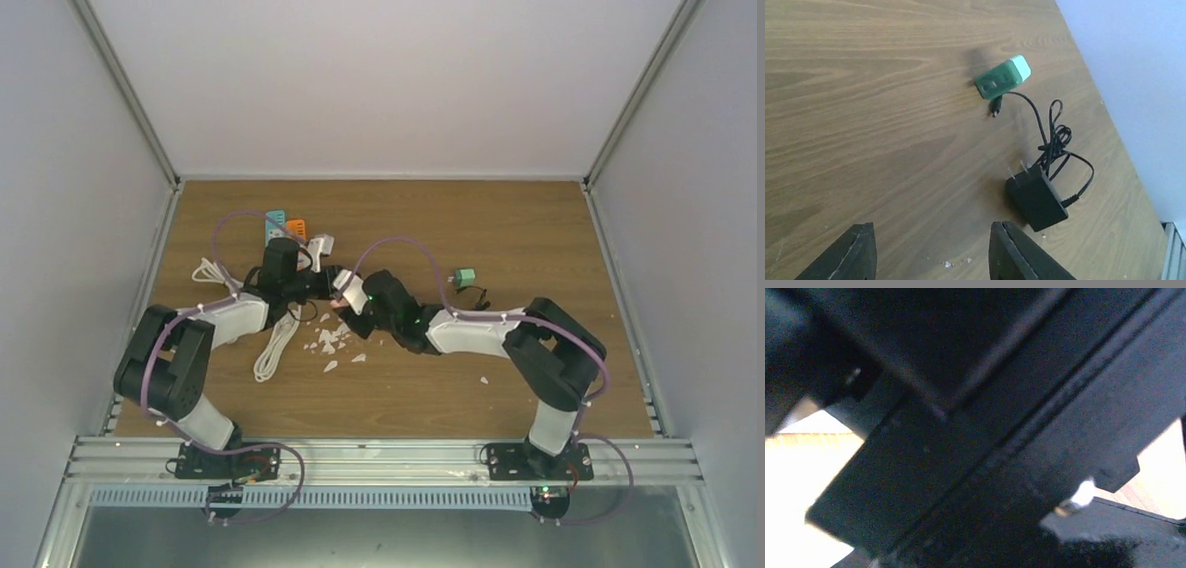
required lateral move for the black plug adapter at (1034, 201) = right
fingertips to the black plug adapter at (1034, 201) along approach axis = 6.6 inches
